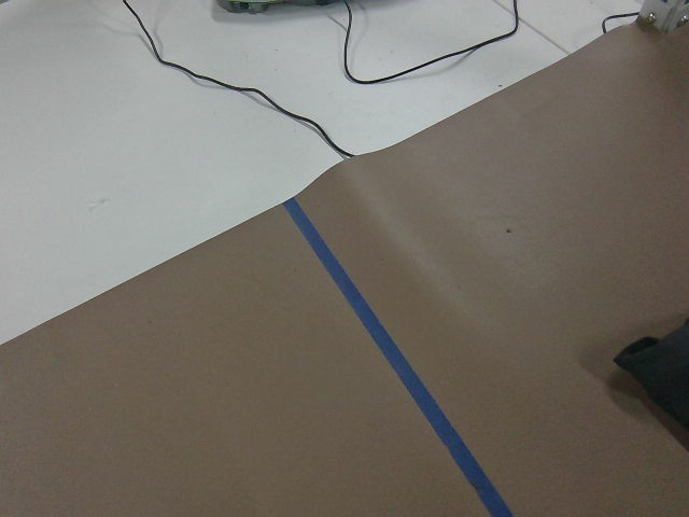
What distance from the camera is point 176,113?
610 millimetres

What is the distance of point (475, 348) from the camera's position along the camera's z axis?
317mm

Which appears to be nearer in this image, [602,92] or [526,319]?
[526,319]

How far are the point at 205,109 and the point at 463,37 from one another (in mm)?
338

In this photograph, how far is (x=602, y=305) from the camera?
32.4 centimetres

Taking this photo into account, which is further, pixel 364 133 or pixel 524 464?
pixel 364 133

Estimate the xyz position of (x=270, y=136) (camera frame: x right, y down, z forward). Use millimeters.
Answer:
(-86, -144, 577)

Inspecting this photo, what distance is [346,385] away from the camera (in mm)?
312

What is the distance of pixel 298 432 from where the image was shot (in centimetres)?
30.0

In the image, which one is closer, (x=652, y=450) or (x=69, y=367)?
(x=652, y=450)

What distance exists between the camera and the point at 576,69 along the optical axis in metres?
0.436

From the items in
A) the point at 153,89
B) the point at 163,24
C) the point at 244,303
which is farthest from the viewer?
the point at 163,24

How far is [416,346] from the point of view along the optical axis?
0.321 meters

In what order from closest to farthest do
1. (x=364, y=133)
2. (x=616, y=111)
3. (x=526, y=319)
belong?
(x=526, y=319) → (x=616, y=111) → (x=364, y=133)

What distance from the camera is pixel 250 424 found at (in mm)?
305

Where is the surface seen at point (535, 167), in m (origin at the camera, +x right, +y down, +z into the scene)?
(0.147, -0.072, 0.386)

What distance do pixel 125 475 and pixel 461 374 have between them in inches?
8.29

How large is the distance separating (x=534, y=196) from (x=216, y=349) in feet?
0.829

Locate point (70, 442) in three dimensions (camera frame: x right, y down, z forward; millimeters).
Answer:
(-170, 112, 310)

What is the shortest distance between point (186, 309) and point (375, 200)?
15.9 centimetres

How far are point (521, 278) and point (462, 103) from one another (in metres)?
0.306

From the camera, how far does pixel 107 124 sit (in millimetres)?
611

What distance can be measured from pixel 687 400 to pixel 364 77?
1.585ft
